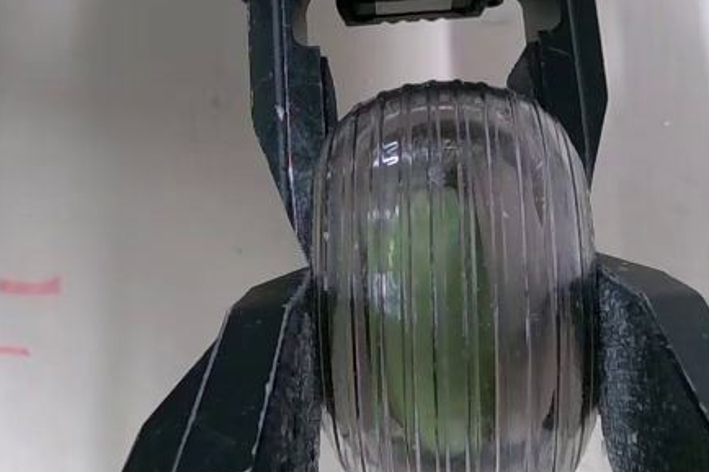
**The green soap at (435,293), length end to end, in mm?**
approx. 36 mm

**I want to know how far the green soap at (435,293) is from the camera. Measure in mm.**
approx. 83 mm

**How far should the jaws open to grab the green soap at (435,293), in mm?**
approx. 16 mm

